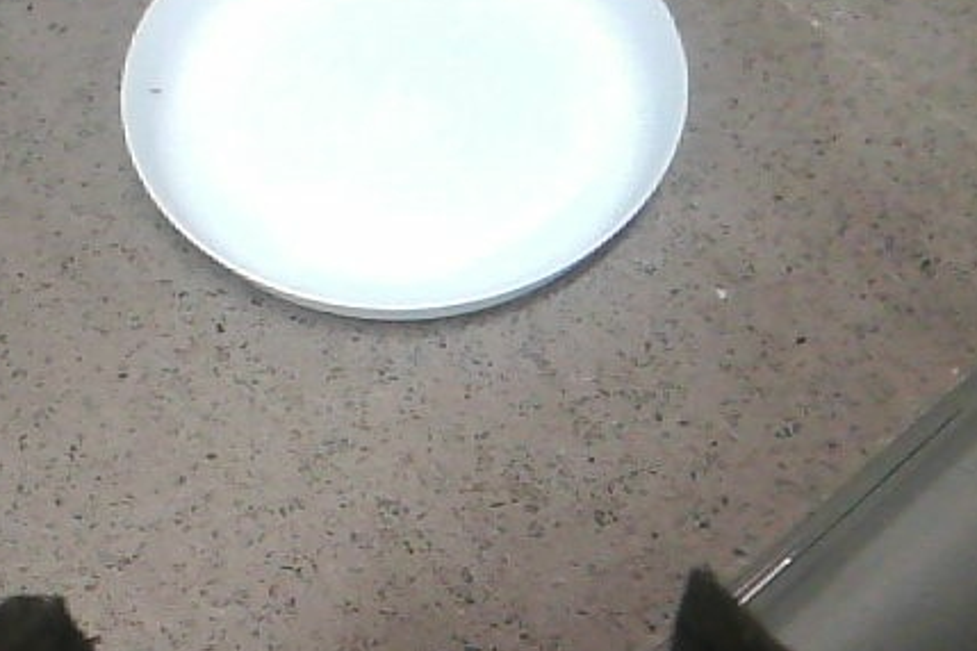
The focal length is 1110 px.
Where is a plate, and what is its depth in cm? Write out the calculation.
Position in the image: (401, 124)
Opposite edges: (126, 124), (682, 124)
Span in pixels = 682 - 126 = 556 px
Real span ≈ 17.8 cm
Depth = focal length × real span / span in pixels = 1110 × 17.8 / 556 = 35.5 cm
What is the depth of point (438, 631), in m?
0.301
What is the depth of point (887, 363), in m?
0.333
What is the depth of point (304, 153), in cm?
37.2
